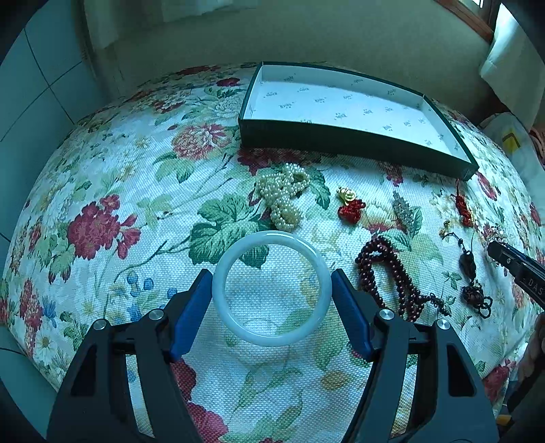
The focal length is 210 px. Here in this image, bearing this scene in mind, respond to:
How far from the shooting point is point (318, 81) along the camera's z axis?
1.007 feet

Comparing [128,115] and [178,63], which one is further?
[178,63]

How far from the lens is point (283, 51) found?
43.2cm

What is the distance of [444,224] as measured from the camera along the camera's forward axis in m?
0.170

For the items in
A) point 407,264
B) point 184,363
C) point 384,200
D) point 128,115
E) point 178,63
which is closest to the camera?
point 184,363

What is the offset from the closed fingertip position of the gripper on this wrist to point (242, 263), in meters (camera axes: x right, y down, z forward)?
(-0.022, -0.004, 0.019)

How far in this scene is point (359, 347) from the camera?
6.3cm

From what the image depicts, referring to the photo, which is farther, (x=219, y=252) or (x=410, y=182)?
(x=410, y=182)

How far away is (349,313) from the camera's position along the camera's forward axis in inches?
3.13

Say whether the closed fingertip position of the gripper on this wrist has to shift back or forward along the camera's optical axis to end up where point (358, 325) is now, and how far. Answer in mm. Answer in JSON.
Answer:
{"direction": "back", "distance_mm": 61}

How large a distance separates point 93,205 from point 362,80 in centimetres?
45.3

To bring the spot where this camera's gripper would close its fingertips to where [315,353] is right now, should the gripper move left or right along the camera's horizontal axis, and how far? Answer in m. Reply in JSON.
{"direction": "right", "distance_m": 0.029}

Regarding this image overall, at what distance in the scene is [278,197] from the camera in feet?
0.535

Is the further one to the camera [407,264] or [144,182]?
[144,182]

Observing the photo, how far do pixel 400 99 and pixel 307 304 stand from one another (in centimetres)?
41.0

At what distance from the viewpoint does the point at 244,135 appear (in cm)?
19.8

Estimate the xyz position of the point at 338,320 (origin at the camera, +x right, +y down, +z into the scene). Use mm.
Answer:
(46, 69, 129)

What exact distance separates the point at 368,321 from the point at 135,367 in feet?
0.520

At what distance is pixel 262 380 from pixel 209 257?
0.317ft

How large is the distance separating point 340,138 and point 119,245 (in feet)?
0.766

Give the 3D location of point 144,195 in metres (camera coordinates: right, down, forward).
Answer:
(-0.126, -0.025, 0.180)

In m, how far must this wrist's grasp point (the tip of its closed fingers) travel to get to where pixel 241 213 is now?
0.062

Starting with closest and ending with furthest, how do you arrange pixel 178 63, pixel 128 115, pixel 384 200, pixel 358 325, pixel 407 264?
pixel 358 325 → pixel 407 264 → pixel 384 200 → pixel 128 115 → pixel 178 63

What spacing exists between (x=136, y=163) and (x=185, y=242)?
0.132m

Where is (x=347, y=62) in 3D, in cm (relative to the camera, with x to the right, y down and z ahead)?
(21.6, -45.2, 44.8)

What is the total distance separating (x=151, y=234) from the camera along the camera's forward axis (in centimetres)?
15.8

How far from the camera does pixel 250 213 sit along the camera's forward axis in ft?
0.563
